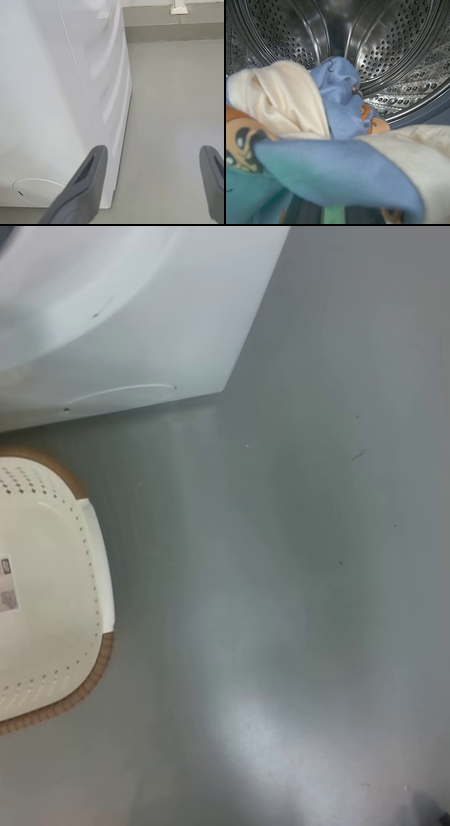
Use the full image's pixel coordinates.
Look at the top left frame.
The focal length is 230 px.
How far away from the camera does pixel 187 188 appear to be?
0.434 metres

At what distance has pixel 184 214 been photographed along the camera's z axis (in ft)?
1.307

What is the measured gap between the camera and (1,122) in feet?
0.963

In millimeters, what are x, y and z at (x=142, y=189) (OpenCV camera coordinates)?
(59, 151, 452)

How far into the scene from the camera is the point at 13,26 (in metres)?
0.208

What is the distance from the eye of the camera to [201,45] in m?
0.851

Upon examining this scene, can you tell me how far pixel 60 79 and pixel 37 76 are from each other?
21mm

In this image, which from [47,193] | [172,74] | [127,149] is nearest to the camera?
[47,193]

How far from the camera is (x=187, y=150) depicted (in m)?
0.500

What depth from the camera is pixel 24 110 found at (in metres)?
0.272

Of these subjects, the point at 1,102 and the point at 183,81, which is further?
the point at 183,81

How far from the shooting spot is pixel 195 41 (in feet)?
2.881

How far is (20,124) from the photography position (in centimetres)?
29.0

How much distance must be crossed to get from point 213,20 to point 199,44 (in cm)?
10.2

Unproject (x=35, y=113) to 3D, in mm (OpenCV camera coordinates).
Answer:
(-84, 2, 274)

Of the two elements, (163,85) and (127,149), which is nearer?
(127,149)

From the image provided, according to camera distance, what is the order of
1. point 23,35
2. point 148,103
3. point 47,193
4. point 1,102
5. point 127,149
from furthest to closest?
point 148,103
point 127,149
point 47,193
point 1,102
point 23,35

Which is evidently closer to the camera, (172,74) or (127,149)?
(127,149)

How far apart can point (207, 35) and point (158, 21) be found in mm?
194

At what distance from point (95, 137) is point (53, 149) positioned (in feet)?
0.189

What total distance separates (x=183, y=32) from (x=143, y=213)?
68.9 centimetres

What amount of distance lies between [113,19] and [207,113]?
326 mm

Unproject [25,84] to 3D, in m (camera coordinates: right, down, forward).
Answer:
(-0.085, -0.027, 0.247)
